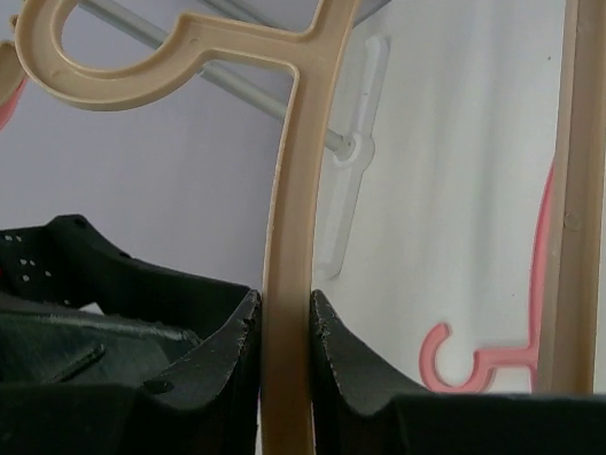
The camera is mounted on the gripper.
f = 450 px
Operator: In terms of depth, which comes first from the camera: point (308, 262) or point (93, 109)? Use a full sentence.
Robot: Checking point (308, 262) against point (93, 109), the one with less depth is point (308, 262).
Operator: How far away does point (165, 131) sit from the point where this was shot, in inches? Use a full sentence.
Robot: The picture puts point (165, 131) at a depth of 28.8 inches.
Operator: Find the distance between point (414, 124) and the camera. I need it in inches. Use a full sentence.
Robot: Along the camera's viewing axis, point (414, 124) is 22.5 inches out.
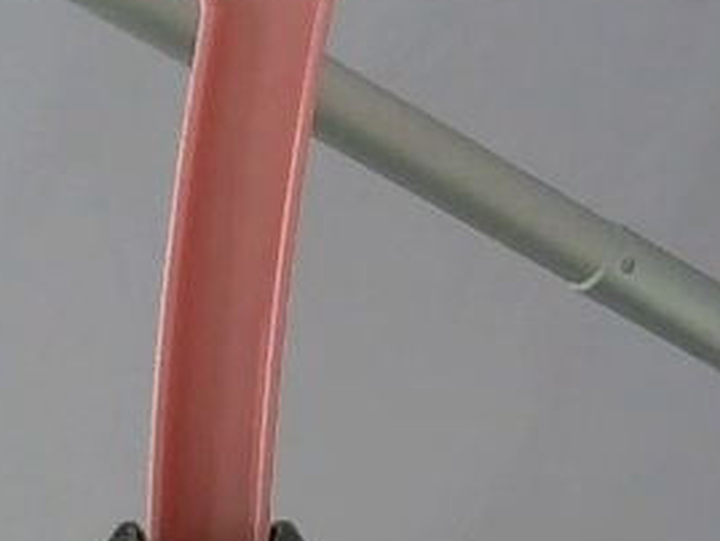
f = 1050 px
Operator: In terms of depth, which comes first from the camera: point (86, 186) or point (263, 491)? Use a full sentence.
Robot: Checking point (86, 186) against point (263, 491), the one with less depth is point (263, 491).
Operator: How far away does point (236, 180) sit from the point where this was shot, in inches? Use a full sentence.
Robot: The picture puts point (236, 180) at a depth of 5.0 inches.
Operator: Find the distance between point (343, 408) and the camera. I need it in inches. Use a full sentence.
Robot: Along the camera's viewing axis, point (343, 408) is 22.2 inches out.
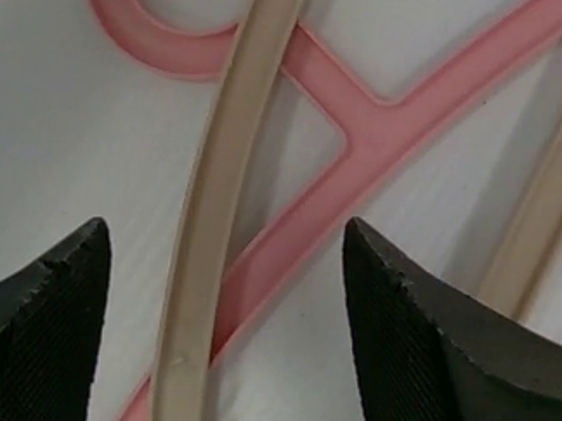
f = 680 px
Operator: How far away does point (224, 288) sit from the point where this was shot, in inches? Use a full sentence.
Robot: The picture puts point (224, 288) at a depth of 8.3 inches.
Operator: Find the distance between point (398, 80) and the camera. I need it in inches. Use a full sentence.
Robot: Along the camera's viewing axis, point (398, 80) is 8.2 inches out.
